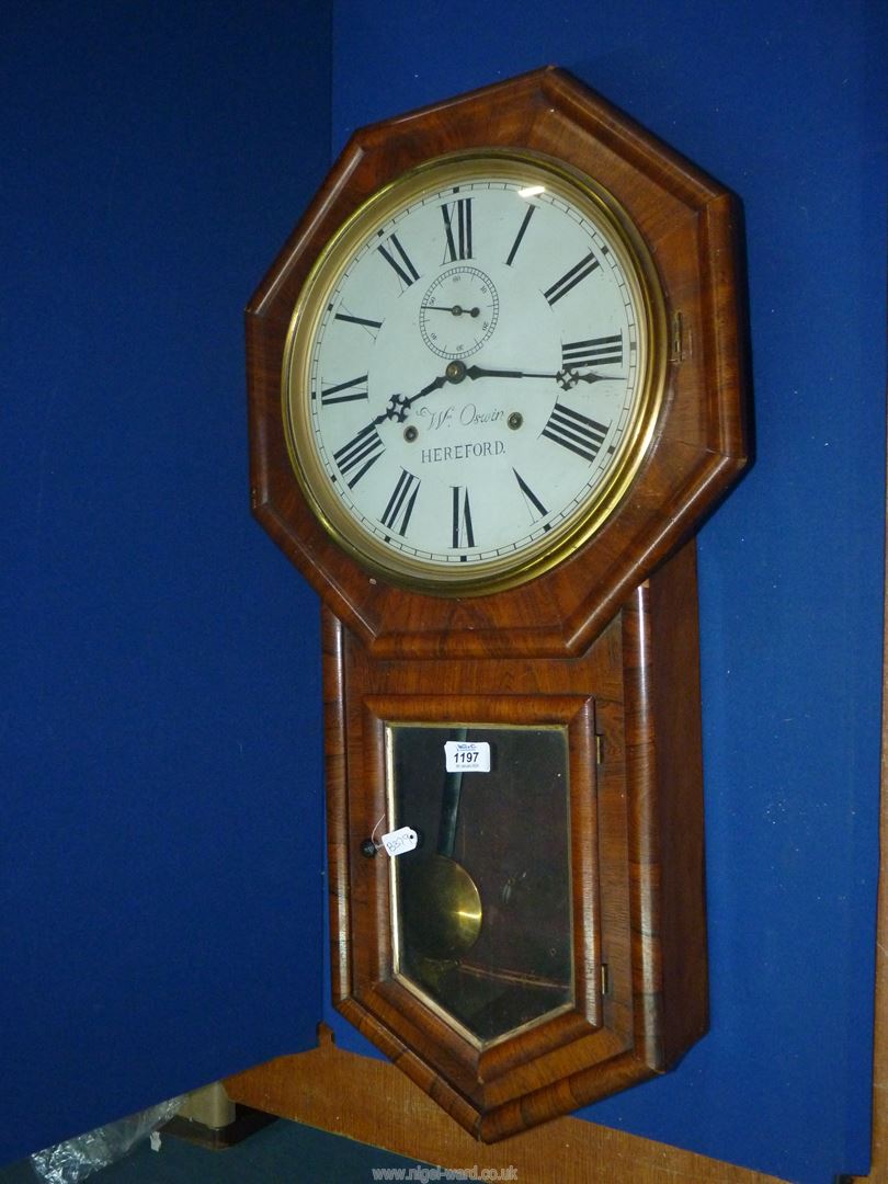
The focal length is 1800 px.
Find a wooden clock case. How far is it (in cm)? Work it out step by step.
Pixel: (536, 640)
Edge pixels: (536, 77), (536, 1122)
Apparent size = 1122 - 77 = 1045 px
True size ≈ 75.8 cm
Depth = focal length · true size / apparent size = 1800 · 75.8 / 1045 = 130.6 cm
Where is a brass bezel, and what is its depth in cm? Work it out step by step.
Pixel: (625, 450)
Edge pixels: (409, 585), (541, 156)
Apparent size = √((541 - 409)² + (585 - 156)²) = 449 px
True size ≈ 33.6 cm
Depth = focal length · true size / apparent size = 1800 · 33.6 / 449 = 134.7 cm
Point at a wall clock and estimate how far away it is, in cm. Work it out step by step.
Pixel: (512, 582)
Edge pixels: (494, 86), (520, 1129)
Apparent size = √((520 - 494)² + (1129 - 86)²) = 1043 px
True size ≈ 77.6 cm
Depth = focal length · true size / apparent size = 1800 · 77.6 / 1043 = 133.9 cm
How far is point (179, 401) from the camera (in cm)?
147.8
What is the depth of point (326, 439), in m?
1.425
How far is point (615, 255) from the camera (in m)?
1.292
